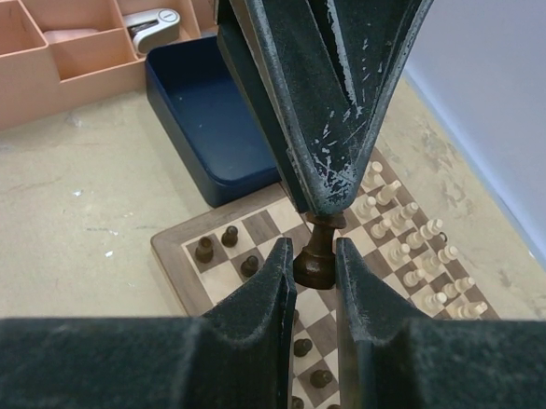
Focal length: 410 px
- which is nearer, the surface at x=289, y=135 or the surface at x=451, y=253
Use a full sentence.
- Between the surface at x=289, y=135 and the surface at x=451, y=253, the one more in the foreground is the surface at x=289, y=135.
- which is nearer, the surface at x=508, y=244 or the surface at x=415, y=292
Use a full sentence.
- Between the surface at x=508, y=244 and the surface at x=415, y=292, the one more in the foreground is the surface at x=415, y=292.
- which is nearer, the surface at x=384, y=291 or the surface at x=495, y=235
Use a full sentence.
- Between the surface at x=384, y=291 and the surface at x=495, y=235, the one more in the foreground is the surface at x=384, y=291.
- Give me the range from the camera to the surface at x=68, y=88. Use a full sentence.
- The surface at x=68, y=88 lies at roughly 43.4 centimetres from the camera.
